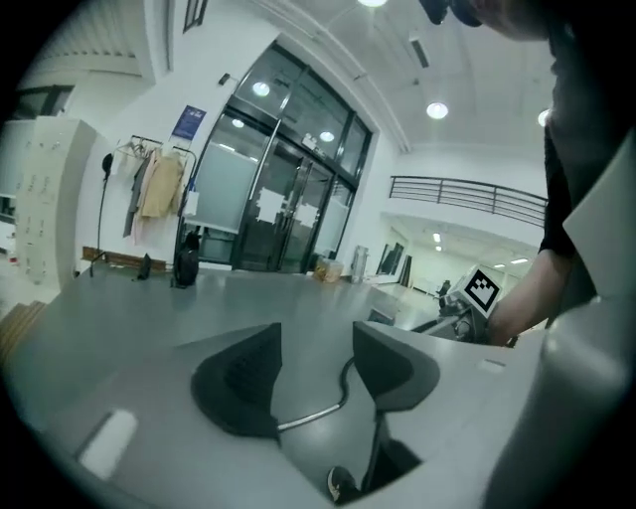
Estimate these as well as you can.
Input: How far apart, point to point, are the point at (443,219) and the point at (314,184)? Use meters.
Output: 3.400 m.
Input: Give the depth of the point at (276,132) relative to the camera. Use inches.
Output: 83.0 in.
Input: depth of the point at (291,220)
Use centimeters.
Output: 287.8 cm.
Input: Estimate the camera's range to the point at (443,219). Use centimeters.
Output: 320.5 cm.
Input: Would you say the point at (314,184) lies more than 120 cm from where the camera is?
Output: Yes.
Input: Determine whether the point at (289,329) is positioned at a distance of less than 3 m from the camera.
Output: Yes.
